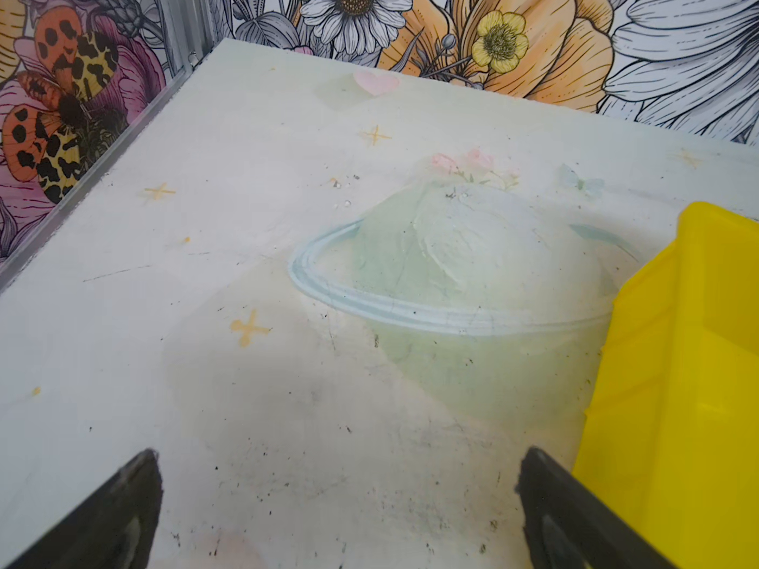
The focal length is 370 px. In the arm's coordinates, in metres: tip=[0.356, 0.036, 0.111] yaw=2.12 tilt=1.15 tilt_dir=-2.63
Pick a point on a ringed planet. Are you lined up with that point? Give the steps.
Ringed planet: at (454, 266)
Going straight down, the gripper lands at: (324, 528)
Error right in the picture ≈ 0.093 m
Error up in the picture ≈ 0.150 m
Picture right, in the arm's axes = (cos(yaw), sin(yaw)) = (cos(2.12), sin(2.12)) = (-0.522, 0.853)
Picture up, in the arm's axes = (-sin(yaw), cos(yaw)) = (-0.853, -0.522)
Move = error right × picture right + error up × picture up = 0.093 × (-0.522, 0.853) + 0.150 × (-0.853, -0.522) = (-0.176, 0.001) m
Goal = tip + move = (0.356, 0.036) + (-0.176, 0.001) = (0.180, 0.037) m
Length of the move = √((-0.176)² + 0.001²) = 0.176 m
Lined up (within 0.02 m)? 0.176 ≥ 0.02, so no
